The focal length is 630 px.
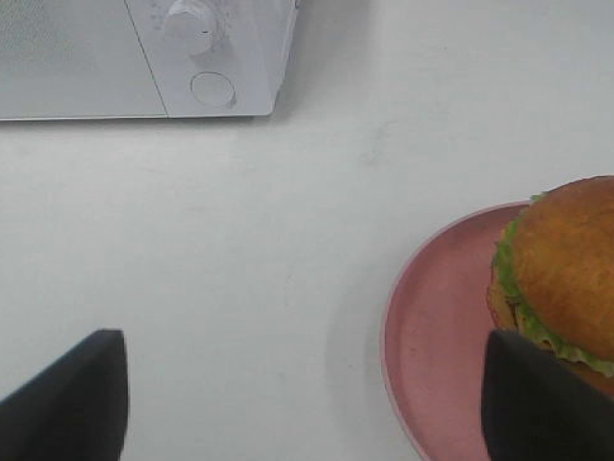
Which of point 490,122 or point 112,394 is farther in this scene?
point 490,122

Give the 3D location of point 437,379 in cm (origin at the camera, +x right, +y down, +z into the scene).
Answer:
(7.6, 8.7, 37.3)

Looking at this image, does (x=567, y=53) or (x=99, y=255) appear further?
(x=567, y=53)

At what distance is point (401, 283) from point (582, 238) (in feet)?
0.373

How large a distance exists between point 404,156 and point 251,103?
13.3 centimetres

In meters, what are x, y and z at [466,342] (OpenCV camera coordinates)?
(0.096, 0.067, 0.385)

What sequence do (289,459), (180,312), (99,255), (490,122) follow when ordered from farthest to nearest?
(490,122), (99,255), (180,312), (289,459)

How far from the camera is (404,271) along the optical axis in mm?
392

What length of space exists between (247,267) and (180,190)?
0.337ft

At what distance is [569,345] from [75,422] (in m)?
0.280

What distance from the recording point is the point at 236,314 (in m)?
0.422

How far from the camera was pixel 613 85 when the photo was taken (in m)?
0.524

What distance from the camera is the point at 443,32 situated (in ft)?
1.977

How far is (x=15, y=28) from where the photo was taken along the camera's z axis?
48.9 cm

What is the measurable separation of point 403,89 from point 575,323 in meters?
0.302

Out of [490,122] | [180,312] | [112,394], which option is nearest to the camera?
[112,394]

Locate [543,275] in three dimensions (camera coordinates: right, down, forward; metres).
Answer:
(0.118, 0.022, 0.319)

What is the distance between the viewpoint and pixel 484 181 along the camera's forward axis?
471mm

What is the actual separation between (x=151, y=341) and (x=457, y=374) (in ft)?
0.638

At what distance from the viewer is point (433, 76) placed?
0.560m

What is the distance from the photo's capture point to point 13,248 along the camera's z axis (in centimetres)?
48.5

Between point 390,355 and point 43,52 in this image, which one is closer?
point 390,355

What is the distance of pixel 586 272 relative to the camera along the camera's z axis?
305 mm
